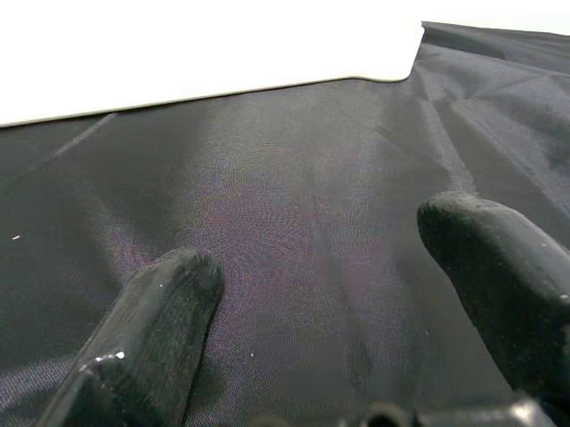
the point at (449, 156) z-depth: 18.9 centimetres.
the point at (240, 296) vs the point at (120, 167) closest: The point at (240, 296).
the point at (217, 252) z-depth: 12.7 centimetres.
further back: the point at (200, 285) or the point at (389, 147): The point at (389, 147).
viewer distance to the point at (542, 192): 17.0 centimetres.
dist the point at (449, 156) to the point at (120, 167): 16.3 centimetres.
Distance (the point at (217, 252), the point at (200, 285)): 3.9 centimetres.
